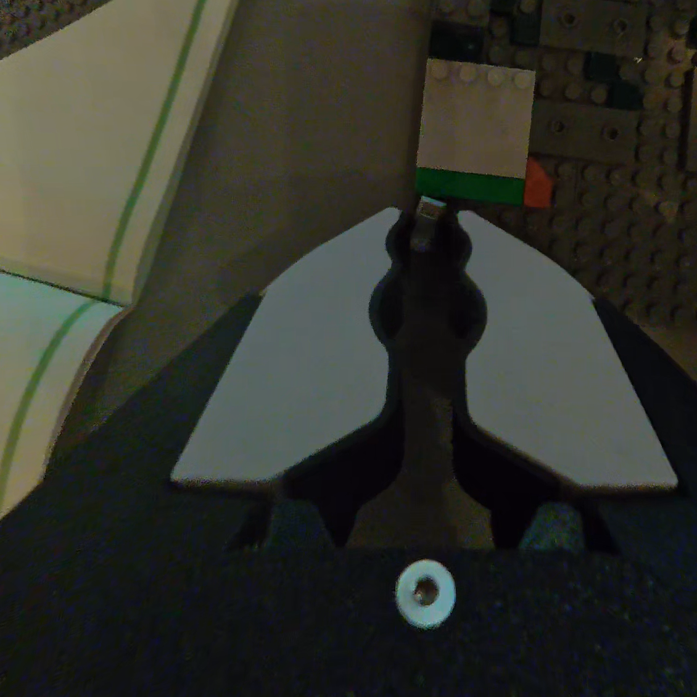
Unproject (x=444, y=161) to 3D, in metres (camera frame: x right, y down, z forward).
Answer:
(0.028, -0.055, 0.134)

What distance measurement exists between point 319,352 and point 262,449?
0.019 m

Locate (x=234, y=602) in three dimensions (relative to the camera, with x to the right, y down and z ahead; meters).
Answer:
(-0.010, 0.023, 0.057)

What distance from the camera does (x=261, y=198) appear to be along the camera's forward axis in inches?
5.81

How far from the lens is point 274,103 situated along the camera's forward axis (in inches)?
5.59

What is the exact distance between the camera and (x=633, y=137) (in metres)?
0.127

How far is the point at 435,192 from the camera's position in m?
0.137

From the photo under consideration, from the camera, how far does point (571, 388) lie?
0.074 metres

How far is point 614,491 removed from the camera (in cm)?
6.3

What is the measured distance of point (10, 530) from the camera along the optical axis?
13.7 centimetres

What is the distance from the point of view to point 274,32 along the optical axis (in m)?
0.138

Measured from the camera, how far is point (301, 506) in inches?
2.61

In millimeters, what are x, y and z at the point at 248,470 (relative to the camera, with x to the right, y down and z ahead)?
(-12, 14, 72)
